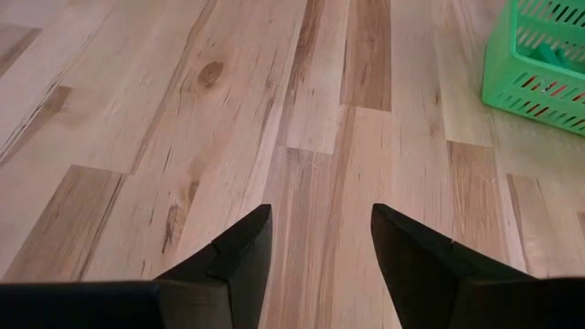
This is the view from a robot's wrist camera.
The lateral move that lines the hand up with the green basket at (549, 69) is 0.159 meters right.
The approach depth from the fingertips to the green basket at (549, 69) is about 0.114 meters.
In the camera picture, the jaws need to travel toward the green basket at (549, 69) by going up.
